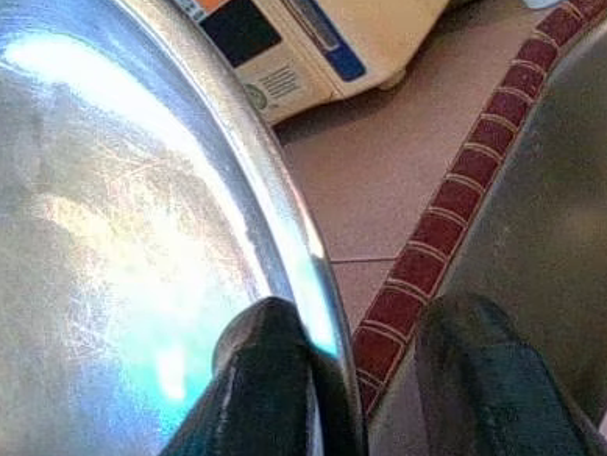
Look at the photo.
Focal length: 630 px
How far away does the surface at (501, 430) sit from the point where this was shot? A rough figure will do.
6 centimeters or so.
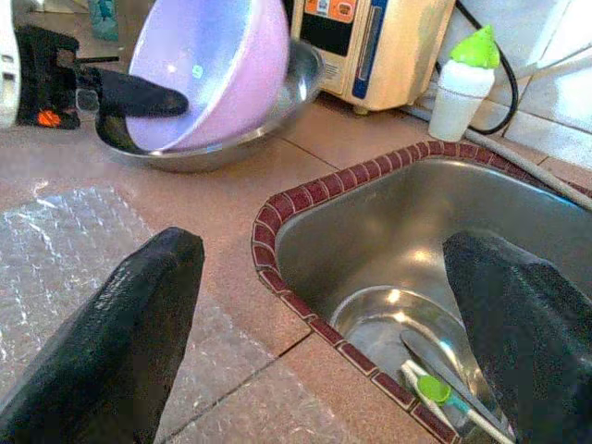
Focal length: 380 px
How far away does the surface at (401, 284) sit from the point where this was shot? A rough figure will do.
42 centimeters or so.
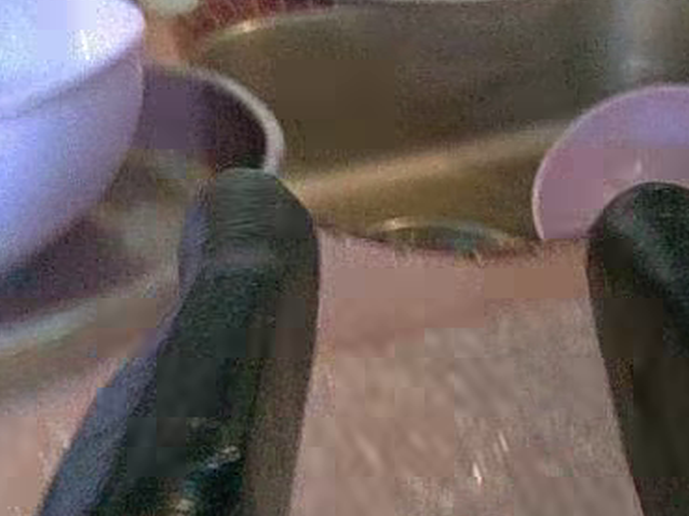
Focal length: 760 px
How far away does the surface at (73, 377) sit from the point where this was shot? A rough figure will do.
19 centimeters or so.
